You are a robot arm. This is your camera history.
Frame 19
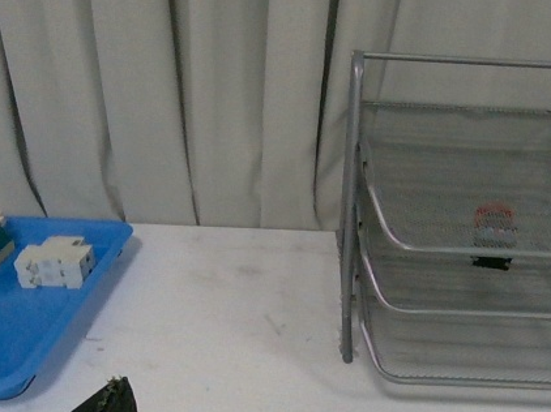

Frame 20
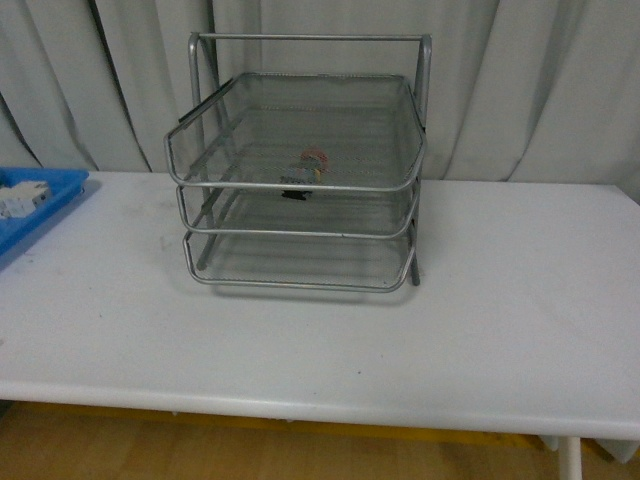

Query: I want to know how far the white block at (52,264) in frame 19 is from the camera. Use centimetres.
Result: Somewhere near 58.3 cm.
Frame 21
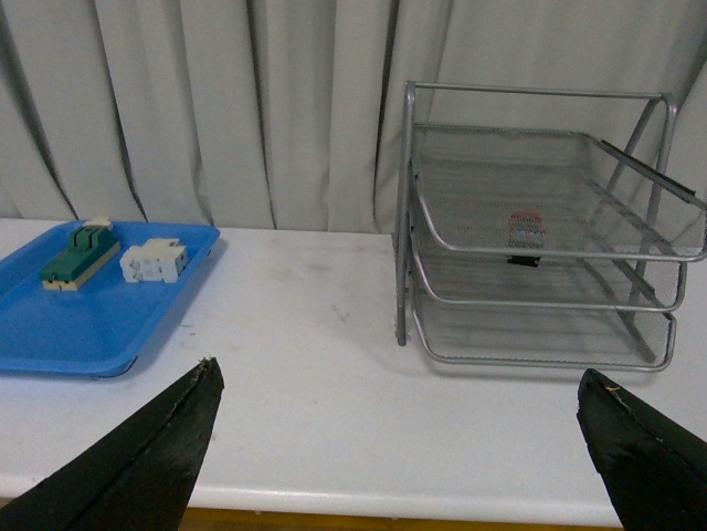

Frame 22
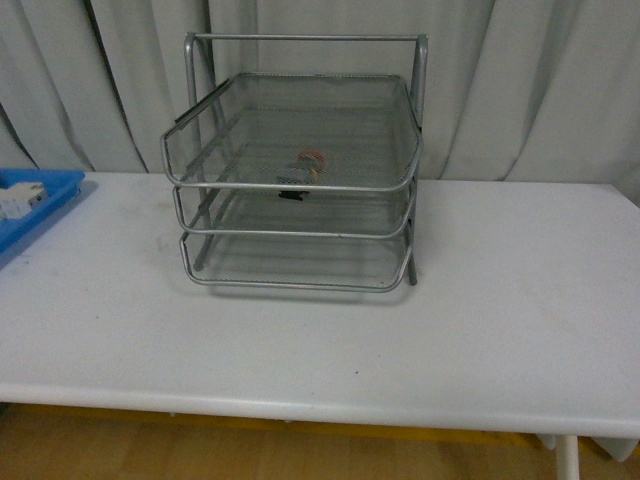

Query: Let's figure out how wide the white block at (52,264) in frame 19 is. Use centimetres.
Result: About 8.5 cm.
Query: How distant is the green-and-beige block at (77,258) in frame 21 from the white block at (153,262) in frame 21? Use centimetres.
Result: 10.7 cm or so.
